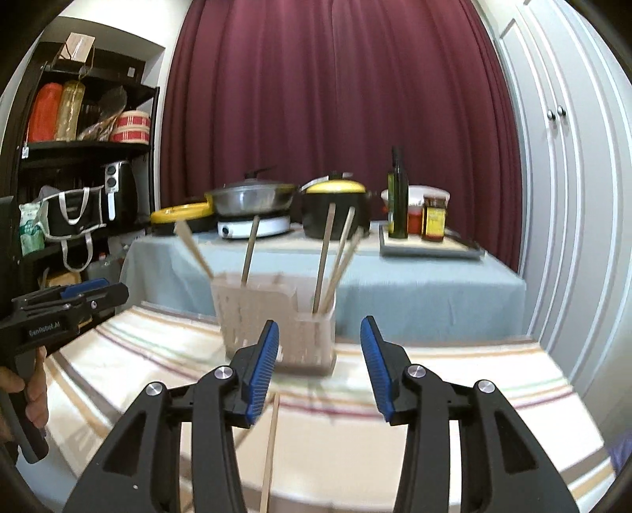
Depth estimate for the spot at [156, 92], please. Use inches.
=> The camera is 32 inches from the spot at [156, 92].
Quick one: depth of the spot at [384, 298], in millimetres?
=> 521 millimetres from the camera.
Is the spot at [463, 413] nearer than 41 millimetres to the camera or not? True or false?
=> False.
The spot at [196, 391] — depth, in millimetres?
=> I'd say 68 millimetres.
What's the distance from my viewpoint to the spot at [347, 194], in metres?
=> The spot at [347, 194] sits about 0.65 metres away.
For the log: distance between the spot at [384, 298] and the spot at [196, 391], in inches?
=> That's roughly 19 inches.
